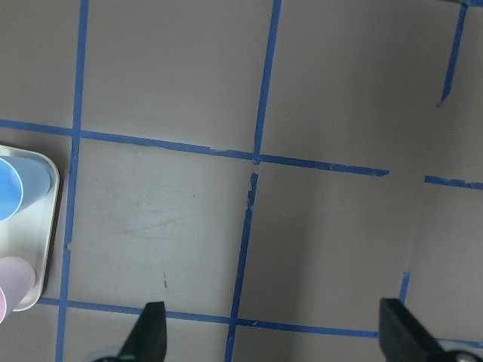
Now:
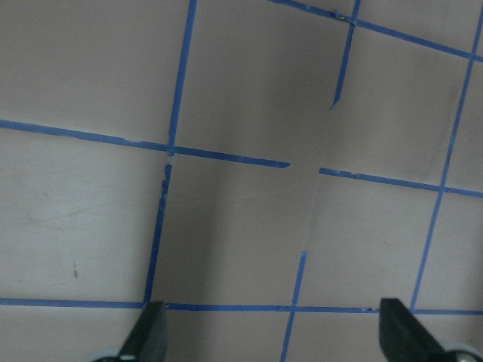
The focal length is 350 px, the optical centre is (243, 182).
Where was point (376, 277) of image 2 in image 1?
out of view
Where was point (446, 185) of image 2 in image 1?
out of view
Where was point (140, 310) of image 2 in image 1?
[227, 325]
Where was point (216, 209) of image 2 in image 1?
[305, 221]
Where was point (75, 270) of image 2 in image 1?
[165, 280]
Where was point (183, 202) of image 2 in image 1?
[270, 213]
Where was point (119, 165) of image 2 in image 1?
[206, 176]
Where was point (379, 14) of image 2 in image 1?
out of view
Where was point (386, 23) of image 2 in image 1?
out of view
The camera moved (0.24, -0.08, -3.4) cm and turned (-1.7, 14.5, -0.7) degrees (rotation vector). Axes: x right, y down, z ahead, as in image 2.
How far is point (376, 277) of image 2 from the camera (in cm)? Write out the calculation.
Match in image 1: out of view, so can't triangulate
Depth ≈ 64.5 cm
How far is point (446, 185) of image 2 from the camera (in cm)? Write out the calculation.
Match in image 1: out of view, so can't triangulate
Depth ≈ 65.9 cm
